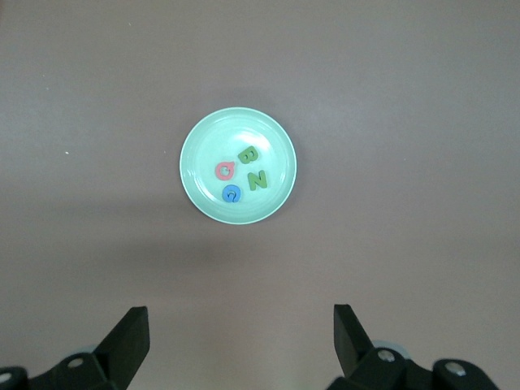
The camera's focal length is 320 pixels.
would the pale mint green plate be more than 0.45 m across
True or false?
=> false
